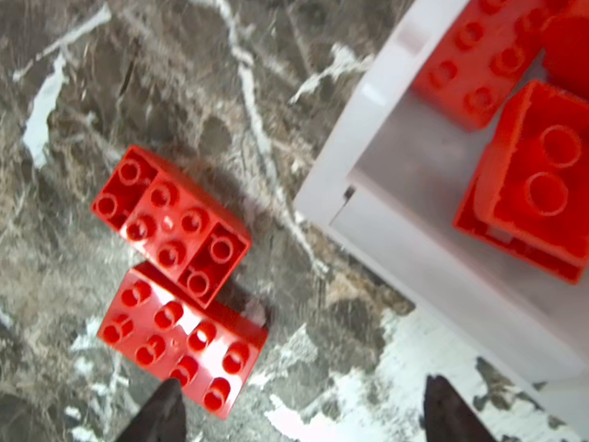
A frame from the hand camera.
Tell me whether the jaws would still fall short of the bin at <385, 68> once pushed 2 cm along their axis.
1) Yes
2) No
1)
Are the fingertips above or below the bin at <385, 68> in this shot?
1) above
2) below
2)
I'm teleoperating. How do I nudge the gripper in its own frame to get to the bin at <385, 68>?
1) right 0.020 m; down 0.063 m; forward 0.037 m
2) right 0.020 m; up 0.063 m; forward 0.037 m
2)
